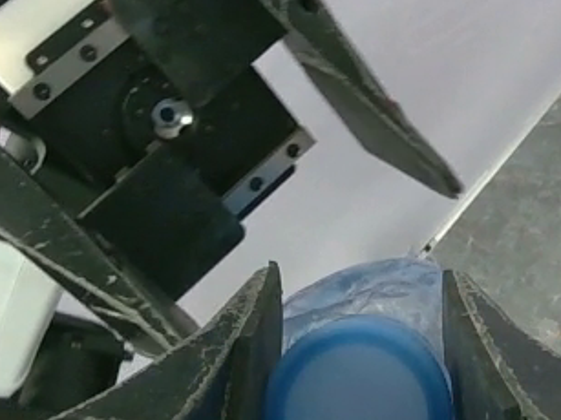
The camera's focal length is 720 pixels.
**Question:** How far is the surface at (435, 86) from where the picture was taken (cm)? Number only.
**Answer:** 83.9

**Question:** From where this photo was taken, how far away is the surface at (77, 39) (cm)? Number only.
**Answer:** 25.7

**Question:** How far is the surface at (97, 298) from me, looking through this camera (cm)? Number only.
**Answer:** 23.8

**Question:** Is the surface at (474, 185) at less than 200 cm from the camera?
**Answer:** yes

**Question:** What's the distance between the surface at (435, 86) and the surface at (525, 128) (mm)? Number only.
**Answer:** 121

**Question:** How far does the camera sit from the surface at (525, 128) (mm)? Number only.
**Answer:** 837

